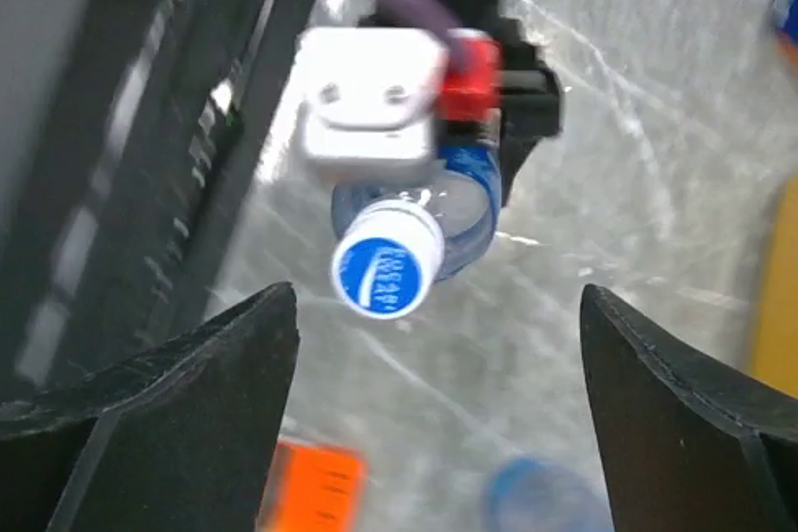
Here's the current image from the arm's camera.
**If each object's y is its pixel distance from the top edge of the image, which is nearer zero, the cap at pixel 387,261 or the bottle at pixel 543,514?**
the cap

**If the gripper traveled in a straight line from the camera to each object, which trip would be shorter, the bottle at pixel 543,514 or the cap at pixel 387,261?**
the cap

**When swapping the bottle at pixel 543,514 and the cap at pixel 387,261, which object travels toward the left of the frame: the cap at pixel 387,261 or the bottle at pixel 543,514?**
the bottle

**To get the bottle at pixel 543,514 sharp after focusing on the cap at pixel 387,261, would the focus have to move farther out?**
yes

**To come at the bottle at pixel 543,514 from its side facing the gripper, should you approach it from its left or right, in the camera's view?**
left

